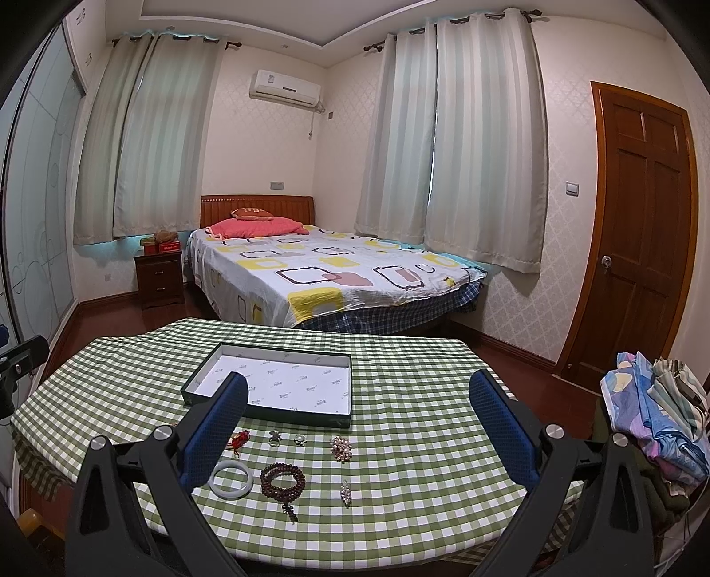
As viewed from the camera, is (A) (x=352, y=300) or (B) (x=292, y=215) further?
(B) (x=292, y=215)

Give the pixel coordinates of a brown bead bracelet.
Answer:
(283, 480)

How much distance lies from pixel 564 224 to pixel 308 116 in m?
2.955

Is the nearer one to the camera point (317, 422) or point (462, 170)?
point (317, 422)

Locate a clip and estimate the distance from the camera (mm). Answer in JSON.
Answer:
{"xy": [345, 493], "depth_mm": 308}

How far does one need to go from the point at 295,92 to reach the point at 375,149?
1347mm

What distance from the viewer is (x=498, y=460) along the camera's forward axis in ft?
1.190

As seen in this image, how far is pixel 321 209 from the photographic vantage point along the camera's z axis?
3.069 meters

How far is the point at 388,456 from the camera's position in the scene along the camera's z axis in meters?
0.386

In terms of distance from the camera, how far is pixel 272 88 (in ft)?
7.256

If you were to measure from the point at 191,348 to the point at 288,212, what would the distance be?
2.601 metres

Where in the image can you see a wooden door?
(644, 231)

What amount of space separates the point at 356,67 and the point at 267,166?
157.2 cm

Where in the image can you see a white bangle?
(231, 480)

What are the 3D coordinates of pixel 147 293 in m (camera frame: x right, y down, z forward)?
(-1.838, -0.040, 1.850)

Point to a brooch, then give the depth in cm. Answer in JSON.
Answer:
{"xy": [341, 448], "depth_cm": 38.7}

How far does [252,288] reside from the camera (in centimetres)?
104.6

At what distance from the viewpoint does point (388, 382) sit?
588 millimetres

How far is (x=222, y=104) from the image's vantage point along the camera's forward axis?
203.3 cm

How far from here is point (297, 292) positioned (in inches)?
35.81

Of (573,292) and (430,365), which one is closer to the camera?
(430,365)

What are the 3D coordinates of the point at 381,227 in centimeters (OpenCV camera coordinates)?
(20.0, -60.8, 229.0)
